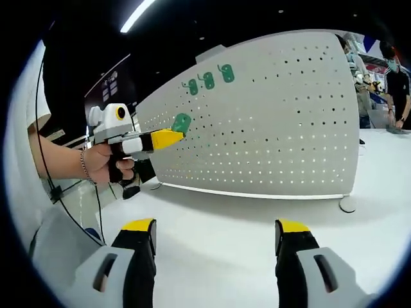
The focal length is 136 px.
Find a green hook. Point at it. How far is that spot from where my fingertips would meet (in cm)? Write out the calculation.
Where the fingertips would meet: at (224, 212), depth: about 12.8 cm
Green hook: at (182, 122), depth: about 19.9 cm
Ahead = object depth - fingertip depth = 19.9 - 12.8 = 7.1 cm
Right of the fingertips: about -5.9 cm
Down from the fingertips: about -10.9 cm
Straight-line distance = sqrt(ahead^2 + right^2 + down^2) = sqrt(7.1^2 + (-5.9)^2 + (-10.9)^2) = 14.3 cm
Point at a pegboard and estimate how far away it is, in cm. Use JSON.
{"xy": [276, 128], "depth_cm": 25.4}
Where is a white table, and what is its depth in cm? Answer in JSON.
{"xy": [218, 211], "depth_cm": 32.7}
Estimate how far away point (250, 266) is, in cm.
16.1
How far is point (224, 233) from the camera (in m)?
0.250
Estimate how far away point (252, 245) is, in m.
0.204
